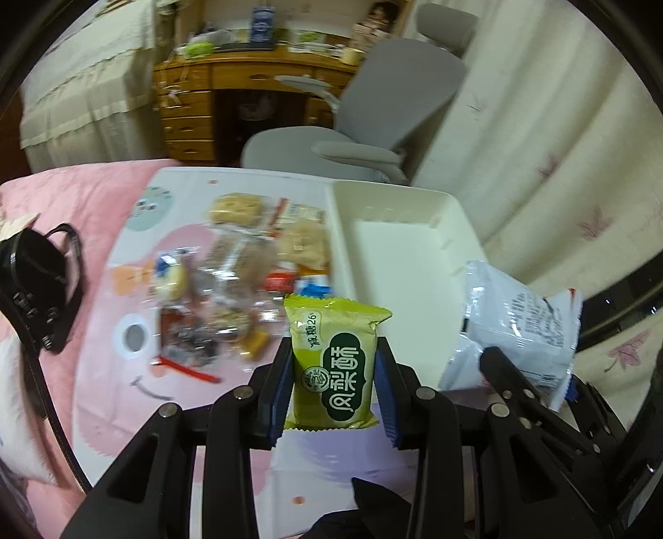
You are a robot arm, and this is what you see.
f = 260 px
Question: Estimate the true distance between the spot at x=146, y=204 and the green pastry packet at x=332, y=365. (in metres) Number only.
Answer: 0.495

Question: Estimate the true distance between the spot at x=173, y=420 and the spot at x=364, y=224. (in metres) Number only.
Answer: 0.431

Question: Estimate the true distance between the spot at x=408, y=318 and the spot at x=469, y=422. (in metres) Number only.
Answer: 0.323

